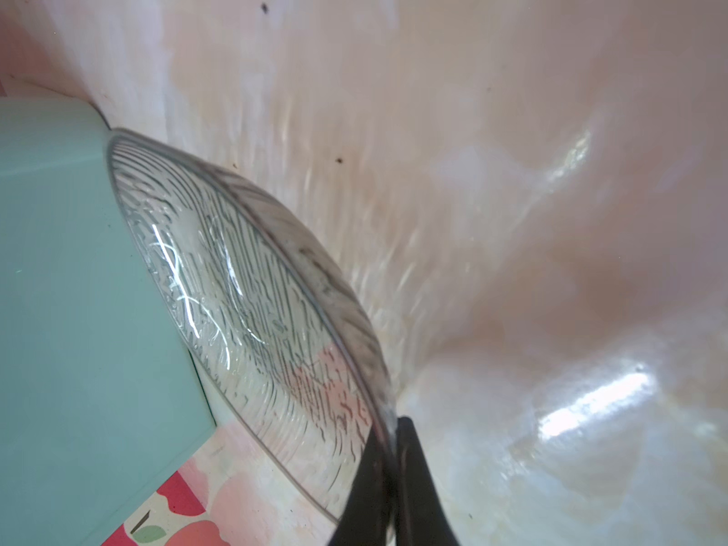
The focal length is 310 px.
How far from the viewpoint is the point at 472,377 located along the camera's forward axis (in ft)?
0.311

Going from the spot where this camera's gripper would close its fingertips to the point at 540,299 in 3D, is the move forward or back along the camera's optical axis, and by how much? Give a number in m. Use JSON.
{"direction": "back", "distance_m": 0.025}

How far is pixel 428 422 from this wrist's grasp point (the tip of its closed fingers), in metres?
0.029

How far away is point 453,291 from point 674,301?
0.152 feet

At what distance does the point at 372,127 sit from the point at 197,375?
30.5 centimetres

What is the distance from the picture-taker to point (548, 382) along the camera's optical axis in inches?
3.11

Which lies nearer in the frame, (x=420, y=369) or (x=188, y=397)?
(x=420, y=369)

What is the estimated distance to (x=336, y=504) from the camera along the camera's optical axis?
5.97 inches

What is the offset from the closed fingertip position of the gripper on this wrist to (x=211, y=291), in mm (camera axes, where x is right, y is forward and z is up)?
(-80, 59, 39)

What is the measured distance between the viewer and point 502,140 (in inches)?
2.43

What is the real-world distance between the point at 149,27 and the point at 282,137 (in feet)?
0.265

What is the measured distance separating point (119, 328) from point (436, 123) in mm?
259

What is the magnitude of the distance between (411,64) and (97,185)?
0.214 metres

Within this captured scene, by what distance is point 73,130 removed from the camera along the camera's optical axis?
18.2cm

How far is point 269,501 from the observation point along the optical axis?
0.348 meters

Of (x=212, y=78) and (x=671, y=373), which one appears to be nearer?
(x=671, y=373)

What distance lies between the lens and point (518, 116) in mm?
58

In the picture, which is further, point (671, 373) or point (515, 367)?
point (515, 367)

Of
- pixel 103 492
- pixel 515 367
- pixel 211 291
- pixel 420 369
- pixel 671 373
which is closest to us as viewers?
pixel 671 373

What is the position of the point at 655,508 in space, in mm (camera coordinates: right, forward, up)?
(76, 74, -57)

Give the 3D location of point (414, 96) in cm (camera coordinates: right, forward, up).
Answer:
(1.2, 7.0, 3.9)

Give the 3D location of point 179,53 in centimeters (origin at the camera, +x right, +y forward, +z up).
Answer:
(-7.1, 12.1, 7.9)

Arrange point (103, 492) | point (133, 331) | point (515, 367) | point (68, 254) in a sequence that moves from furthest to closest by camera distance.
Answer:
1. point (103, 492)
2. point (133, 331)
3. point (68, 254)
4. point (515, 367)

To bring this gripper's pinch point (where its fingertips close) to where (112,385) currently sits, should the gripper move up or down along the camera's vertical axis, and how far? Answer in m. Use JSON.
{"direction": "down", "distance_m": 0.029}

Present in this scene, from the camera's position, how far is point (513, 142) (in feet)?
0.199

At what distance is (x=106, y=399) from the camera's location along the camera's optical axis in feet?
0.795

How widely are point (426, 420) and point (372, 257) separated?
0.065 metres
